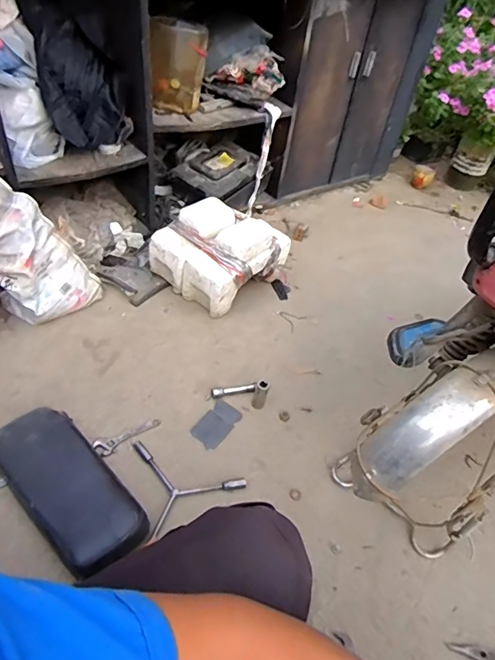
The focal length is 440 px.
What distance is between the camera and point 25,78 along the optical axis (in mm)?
1058

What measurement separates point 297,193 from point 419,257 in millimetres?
491

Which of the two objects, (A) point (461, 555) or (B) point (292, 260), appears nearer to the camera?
(A) point (461, 555)

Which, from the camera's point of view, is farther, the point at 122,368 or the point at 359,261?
the point at 359,261

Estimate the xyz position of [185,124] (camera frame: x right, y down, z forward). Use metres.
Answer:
(-0.170, -0.561, 1.209)

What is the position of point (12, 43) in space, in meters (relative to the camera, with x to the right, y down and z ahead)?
(-0.546, -0.665, 1.027)

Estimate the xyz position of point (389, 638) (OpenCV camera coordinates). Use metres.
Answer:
(0.228, 0.495, 0.710)

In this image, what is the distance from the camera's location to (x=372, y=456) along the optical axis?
634mm

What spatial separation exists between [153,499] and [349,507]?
1.241 feet

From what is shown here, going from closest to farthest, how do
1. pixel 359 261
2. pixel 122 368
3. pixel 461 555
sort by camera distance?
1. pixel 461 555
2. pixel 122 368
3. pixel 359 261

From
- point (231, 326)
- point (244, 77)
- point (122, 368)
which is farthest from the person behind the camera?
point (244, 77)

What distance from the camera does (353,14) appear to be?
126.0 centimetres

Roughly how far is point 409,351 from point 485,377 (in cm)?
12.1

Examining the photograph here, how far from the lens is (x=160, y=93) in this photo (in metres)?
1.201

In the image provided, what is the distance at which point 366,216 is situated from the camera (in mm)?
1641

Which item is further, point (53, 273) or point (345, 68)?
point (345, 68)

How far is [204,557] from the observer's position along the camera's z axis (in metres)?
0.415

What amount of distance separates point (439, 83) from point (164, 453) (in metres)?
1.754

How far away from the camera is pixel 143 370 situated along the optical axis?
3.338 feet

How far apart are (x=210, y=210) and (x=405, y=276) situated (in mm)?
644

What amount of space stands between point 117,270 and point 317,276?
1.941 ft

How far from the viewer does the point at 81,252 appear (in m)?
1.242

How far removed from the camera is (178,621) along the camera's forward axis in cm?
29.1
